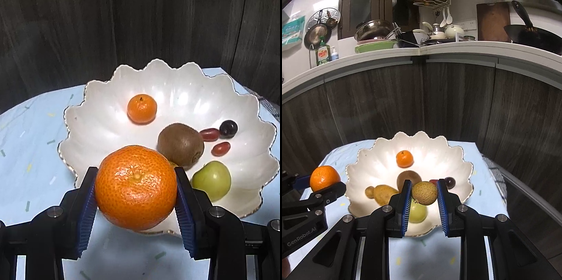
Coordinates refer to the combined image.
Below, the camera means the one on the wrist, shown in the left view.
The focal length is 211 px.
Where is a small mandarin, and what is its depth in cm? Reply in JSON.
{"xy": [142, 108], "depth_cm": 31.9}
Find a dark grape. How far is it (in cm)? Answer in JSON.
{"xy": [228, 128], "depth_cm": 28.8}
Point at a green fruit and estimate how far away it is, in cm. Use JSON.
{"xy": [212, 180], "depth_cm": 21.7}
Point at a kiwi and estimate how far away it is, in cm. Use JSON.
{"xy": [181, 144], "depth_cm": 25.0}
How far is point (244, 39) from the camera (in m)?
0.398
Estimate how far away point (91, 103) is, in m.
0.308
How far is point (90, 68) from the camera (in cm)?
63.8
